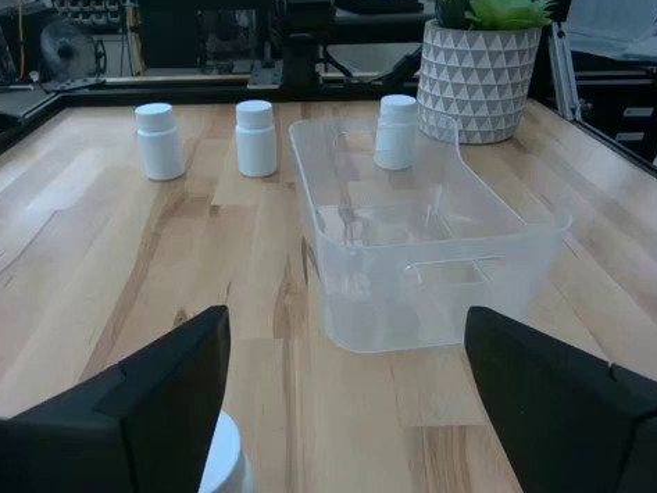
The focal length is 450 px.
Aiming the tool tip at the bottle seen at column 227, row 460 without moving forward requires 3.4 cm left and 4.7 cm down.
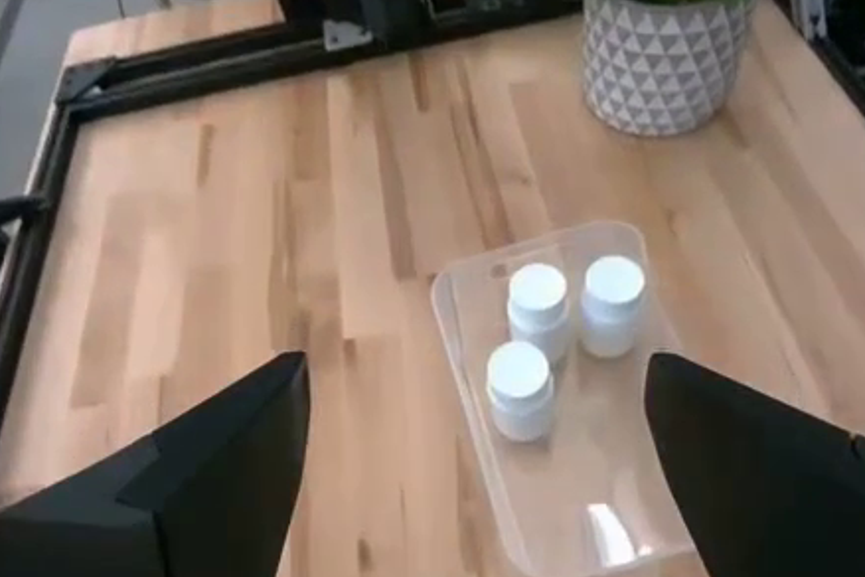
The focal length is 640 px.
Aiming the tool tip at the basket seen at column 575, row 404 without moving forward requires 10.5 cm right and 20.6 cm down.
